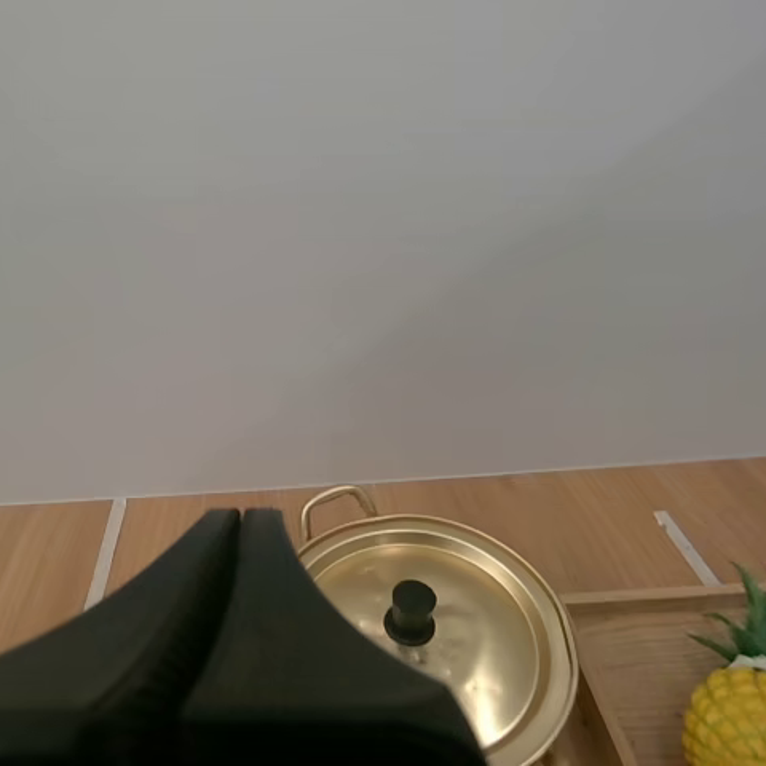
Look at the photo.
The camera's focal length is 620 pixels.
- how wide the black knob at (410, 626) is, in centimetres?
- I'd estimate 2.2cm.
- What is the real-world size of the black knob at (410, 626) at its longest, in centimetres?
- About 3.2cm.
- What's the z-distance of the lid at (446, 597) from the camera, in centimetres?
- It's roughly 35.0cm from the lens.
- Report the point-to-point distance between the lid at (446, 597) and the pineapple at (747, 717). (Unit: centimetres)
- It's about 15.0cm.
